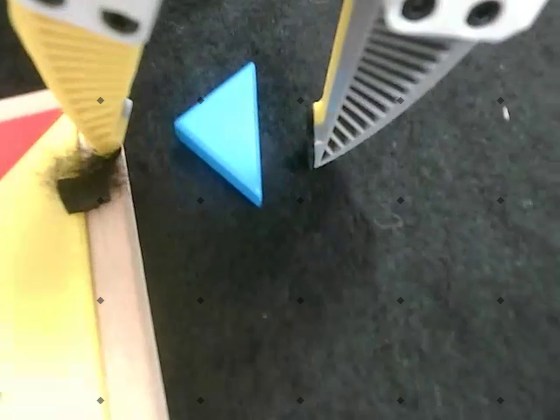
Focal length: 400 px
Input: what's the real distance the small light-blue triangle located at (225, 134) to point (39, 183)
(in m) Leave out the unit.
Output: 0.055
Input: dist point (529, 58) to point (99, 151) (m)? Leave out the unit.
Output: 0.146
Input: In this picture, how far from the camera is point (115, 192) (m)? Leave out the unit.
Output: 0.115
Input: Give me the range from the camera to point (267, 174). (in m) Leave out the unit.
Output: 0.119
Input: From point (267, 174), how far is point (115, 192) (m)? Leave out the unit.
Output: 0.044
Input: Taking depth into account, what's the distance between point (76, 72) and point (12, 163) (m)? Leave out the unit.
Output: 0.050
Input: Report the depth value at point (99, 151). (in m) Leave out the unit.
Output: 0.118
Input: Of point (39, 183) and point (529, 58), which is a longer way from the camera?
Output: point (529, 58)
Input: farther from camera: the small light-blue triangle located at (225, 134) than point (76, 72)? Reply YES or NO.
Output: YES
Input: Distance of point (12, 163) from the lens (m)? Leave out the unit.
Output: 0.118
